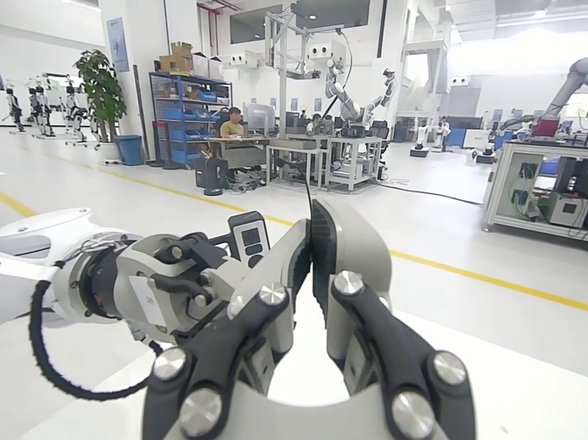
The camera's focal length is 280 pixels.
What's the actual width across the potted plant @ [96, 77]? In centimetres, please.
Around 57.1 cm across.
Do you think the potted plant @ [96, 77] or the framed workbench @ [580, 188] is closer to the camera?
The closer one is the framed workbench.
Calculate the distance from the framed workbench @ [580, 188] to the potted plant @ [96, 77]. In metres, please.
Roughly 6.546 m in a straight line.
